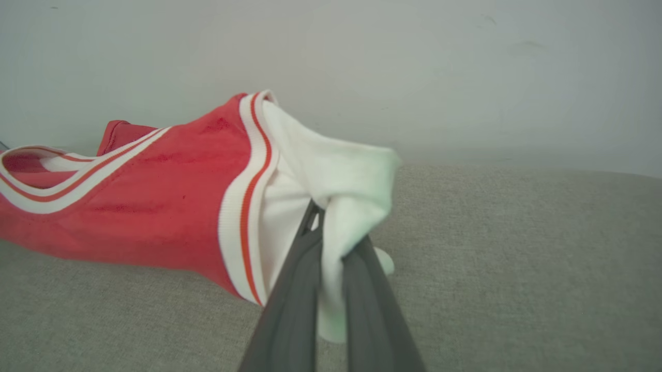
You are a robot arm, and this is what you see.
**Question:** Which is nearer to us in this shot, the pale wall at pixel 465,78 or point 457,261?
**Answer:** point 457,261

